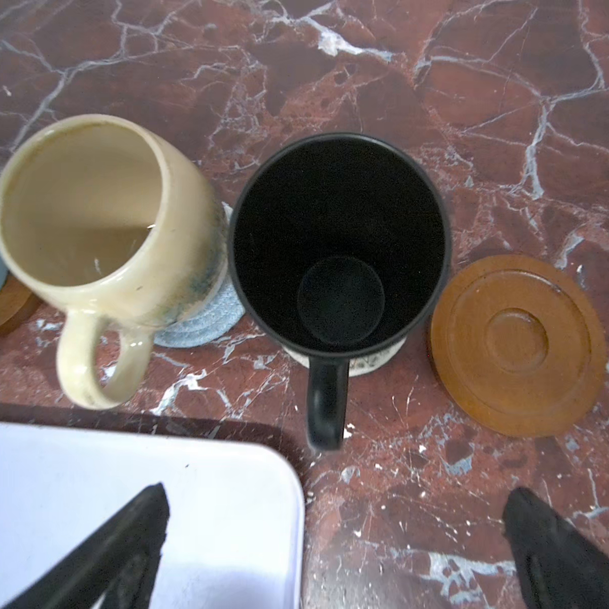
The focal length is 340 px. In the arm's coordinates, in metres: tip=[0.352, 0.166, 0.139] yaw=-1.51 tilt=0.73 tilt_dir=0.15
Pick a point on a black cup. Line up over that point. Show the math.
Black cup: pixel (339, 235)
Where the gripper would land: (342, 446)
Gap right in the image ~ 0.000 m
Gap up in the image ~ 0.119 m
Image right, in the arm's axes = (cos(yaw), sin(yaw)) = (cos(-1.51), sin(-1.51)) = (0.061, -0.998)
Image up, in the arm's axes = (-sin(yaw), cos(yaw)) = (0.998, 0.061)
Move = gap right * image right + gap up * image up = 0.000 * (0.061, -0.998) + 0.119 * (0.998, 0.061) = (0.119, 0.007) m
Target = tip + move = (0.352, 0.166) + (0.119, 0.007) = (0.471, 0.173) m
Length of the move = sqrt(0.119**2 + 0.007**2) = 0.119 m
Lined up to begin with (within 0.02 m)? 0.119 >= 0.02, so no
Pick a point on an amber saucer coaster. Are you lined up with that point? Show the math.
Amber saucer coaster: pixel (514, 333)
Where the gripper would land: (342, 446)
Gap right in the image ~ 0.112 m
Gap up in the image ~ 0.066 m
Image right, in the arm's axes = (cos(yaw), sin(yaw)) = (cos(-1.51), sin(-1.51)) = (0.061, -0.998)
Image up, in the arm's axes = (-sin(yaw), cos(yaw)) = (0.998, 0.061)
Move = gap right * image right + gap up * image up = 0.112 * (0.061, -0.998) + 0.066 * (0.998, 0.061) = (0.073, -0.108) m
Target = tip + move = (0.352, 0.166) + (0.073, -0.108) = (0.425, 0.058) m
Length of the move = sqrt(0.073**2 + (-0.108)**2) = 0.130 m
Lined up (within 0.02 m)? 0.130 >= 0.02, so no
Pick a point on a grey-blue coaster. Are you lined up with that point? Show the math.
Grey-blue coaster: pixel (190, 333)
Where the gripper would land: (342, 446)
Gap right in the image ~ -0.103 m
Gap up in the image ~ 0.068 m
Image right, in the arm's axes = (cos(yaw), sin(yaw)) = (cos(-1.51), sin(-1.51)) = (0.061, -0.998)
Image up, in the arm's axes = (-sin(yaw), cos(yaw)) = (0.998, 0.061)
Move = gap right * image right + gap up * image up = -0.103 * (0.061, -0.998) + 0.068 * (0.998, 0.061) = (0.062, 0.107) m
Target = tip + move = (0.352, 0.166) + (0.062, 0.107) = (0.414, 0.273) m
Length of the move = sqrt(0.062**2 + 0.107**2) = 0.124 m
Lined up (within 0.02 m)? 0.124 >= 0.02, so no
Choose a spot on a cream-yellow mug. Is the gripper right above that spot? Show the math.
Cream-yellow mug: pixel (108, 216)
Where the gripper would land: (342, 446)
Gap right in the image ~ -0.143 m
Gap up in the image ~ 0.131 m
Image right, in the arm's axes = (cos(yaw), sin(yaw)) = (cos(-1.51), sin(-1.51)) = (0.061, -0.998)
Image up, in the arm's axes = (-sin(yaw), cos(yaw)) = (0.998, 0.061)
Move = gap right * image right + gap up * image up = -0.143 * (0.061, -0.998) + 0.131 * (0.998, 0.061) = (0.122, 0.151) m
Target = tip + move = (0.352, 0.166) + (0.122, 0.151) = (0.474, 0.317) m
Length of the move = sqrt(0.122**2 + 0.151**2) = 0.194 m
Lined up (within 0.02 m)? 0.194 >= 0.02, so no
